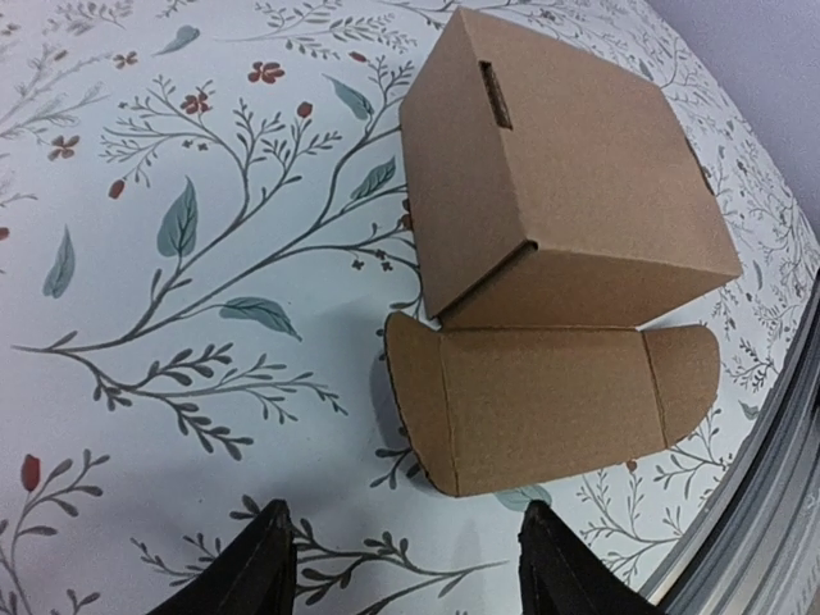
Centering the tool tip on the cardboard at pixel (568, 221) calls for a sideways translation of 41 millimeters right.
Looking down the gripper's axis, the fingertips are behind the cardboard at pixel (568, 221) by 43 millimeters.
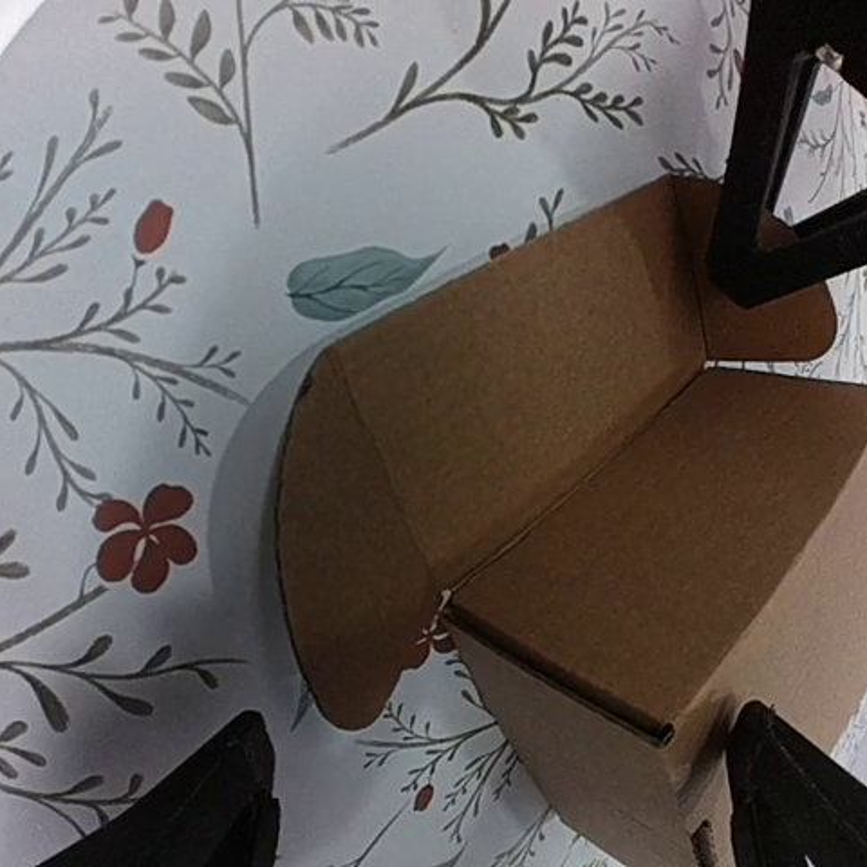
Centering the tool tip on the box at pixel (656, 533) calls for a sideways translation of 32 millimeters right.
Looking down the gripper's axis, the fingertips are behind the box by 37 millimeters.
